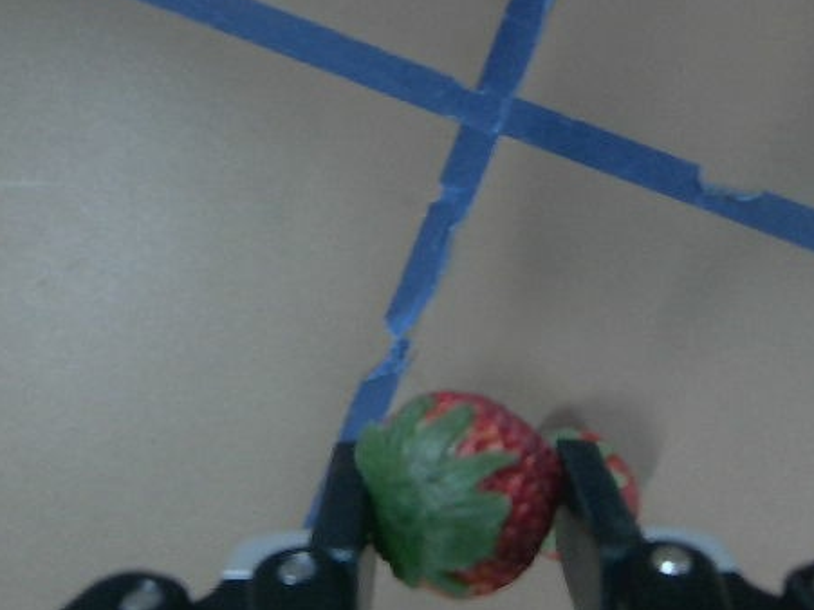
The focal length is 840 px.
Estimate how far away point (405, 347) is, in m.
0.217
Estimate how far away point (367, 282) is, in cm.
21.4
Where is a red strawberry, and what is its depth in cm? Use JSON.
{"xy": [462, 480], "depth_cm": 12.3}
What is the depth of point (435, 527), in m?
0.122
